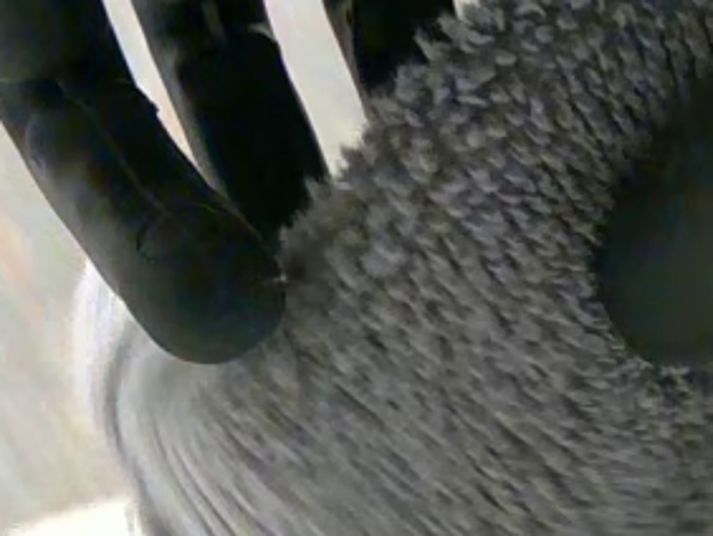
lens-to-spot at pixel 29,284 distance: 67.2 centimeters
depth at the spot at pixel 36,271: 67.3 centimeters
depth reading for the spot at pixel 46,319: 67.0 centimeters
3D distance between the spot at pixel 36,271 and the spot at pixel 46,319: 3.1 centimeters
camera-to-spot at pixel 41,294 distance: 67.1 centimeters
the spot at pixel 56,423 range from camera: 66.3 centimeters
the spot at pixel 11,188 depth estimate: 67.6 centimeters
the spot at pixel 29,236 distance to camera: 67.4 centimeters
